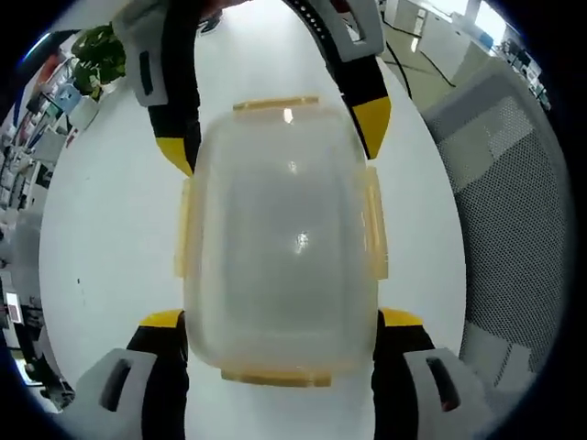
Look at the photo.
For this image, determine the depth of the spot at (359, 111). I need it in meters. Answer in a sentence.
By my estimate, the spot at (359, 111) is 0.081 meters from the camera.
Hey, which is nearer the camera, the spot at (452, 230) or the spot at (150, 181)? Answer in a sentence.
For the spot at (452, 230) versus the spot at (150, 181), closer to the camera is the spot at (452, 230).
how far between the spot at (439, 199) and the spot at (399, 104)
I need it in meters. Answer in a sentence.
The 3D distance between the spot at (439, 199) and the spot at (399, 104) comes to 0.144 meters.
